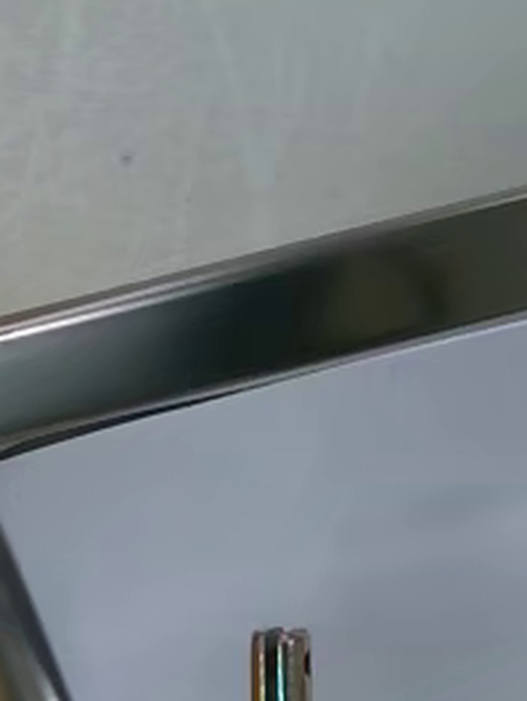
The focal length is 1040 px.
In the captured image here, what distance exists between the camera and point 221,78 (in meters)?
0.129

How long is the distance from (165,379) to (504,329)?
0.051 metres

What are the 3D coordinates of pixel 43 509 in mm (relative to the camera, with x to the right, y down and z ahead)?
(-29, 21, 136)

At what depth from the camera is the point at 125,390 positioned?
107mm

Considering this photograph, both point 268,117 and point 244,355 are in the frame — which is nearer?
point 244,355

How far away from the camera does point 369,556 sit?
0.461 feet

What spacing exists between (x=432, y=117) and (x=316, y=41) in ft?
0.056

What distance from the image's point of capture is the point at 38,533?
0.446ft

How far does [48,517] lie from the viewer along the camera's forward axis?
5.35 inches

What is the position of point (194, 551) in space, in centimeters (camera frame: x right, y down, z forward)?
(-0.9, 2.7, 13.9)

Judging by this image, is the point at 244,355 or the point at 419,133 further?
the point at 419,133

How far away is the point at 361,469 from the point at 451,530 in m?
0.016

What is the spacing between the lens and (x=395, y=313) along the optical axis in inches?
4.18

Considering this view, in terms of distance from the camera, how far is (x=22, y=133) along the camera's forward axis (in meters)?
0.129

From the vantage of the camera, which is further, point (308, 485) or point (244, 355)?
point (308, 485)

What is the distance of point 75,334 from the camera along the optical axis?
104 mm

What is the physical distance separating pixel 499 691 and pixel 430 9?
9.3 centimetres

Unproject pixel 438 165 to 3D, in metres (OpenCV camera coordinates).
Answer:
(0.022, -0.023, 0.133)

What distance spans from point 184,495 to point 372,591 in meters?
0.029

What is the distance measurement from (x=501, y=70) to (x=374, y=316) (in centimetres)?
4.4

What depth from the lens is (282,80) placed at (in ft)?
0.424
